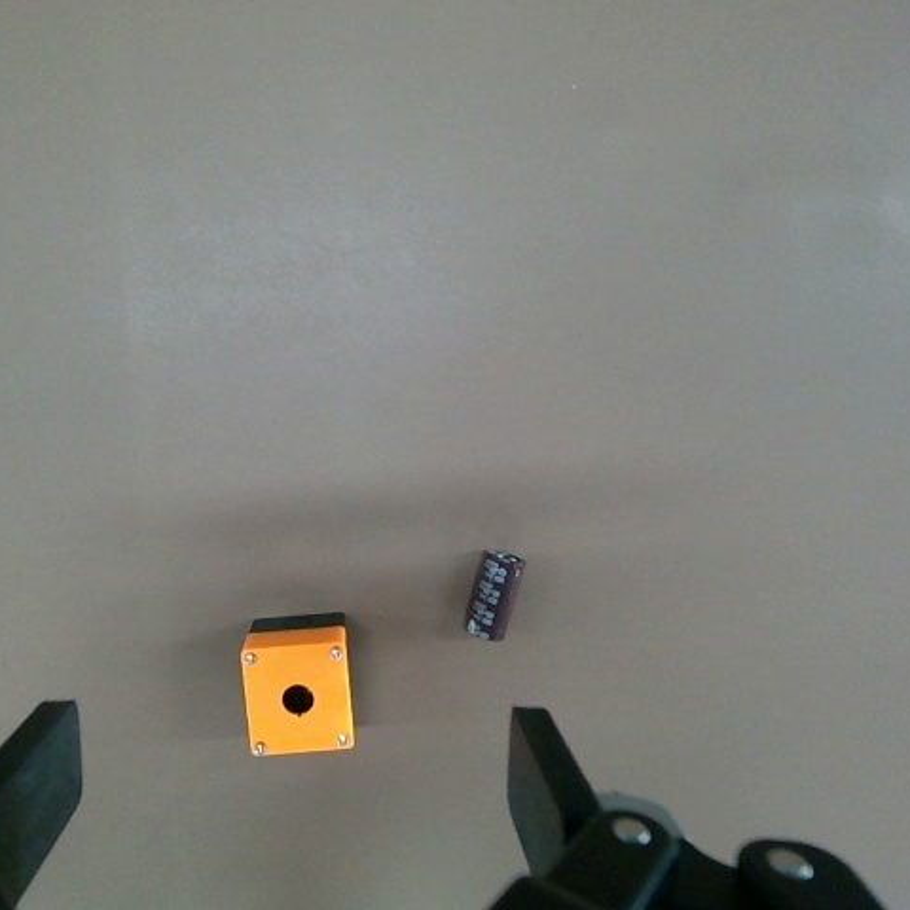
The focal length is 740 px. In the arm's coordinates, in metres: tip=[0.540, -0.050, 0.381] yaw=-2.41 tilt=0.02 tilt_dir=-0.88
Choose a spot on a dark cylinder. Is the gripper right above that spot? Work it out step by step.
Dark cylinder: pixel (499, 577)
Going straight down, the gripper lands at: (330, 489)
Error right in the image: about 0.124 m
Error up in the image: about -0.064 m
Image right, in the arm's axes = (cos(yaw), sin(yaw)) = (cos(-2.41), sin(-2.41)) = (-0.744, -0.668)
Image up, in the arm's axes = (-sin(yaw), cos(yaw)) = (0.668, -0.744)
Move = error right * image right + error up * image up = 0.124 * (-0.744, -0.668) + (-0.064) * (0.668, -0.744) = (-0.135, -0.035) m
Target = tip + move = (0.540, -0.050) + (-0.135, -0.035) = (0.405, -0.085) m
Distance to move = sqrt((-0.135)^2 + (-0.035)^2) = 0.139 m
Lined up (within 0.02 m)? 0.139 >= 0.02, so no
